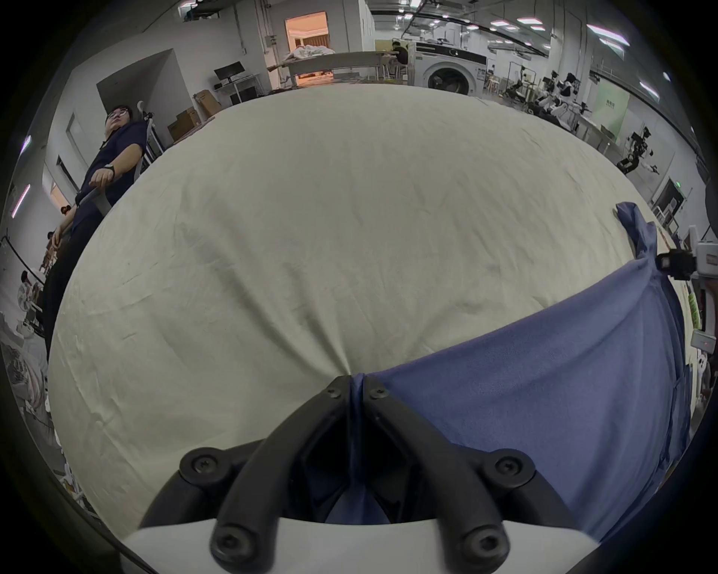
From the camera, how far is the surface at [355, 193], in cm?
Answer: 15.9 cm
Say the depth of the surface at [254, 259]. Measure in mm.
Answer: 137 mm
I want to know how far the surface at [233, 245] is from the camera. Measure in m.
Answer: 0.141 m
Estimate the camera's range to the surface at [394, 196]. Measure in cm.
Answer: 15.7 cm
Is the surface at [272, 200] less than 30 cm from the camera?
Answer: yes
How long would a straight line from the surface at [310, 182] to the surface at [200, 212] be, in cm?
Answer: 11.9 cm
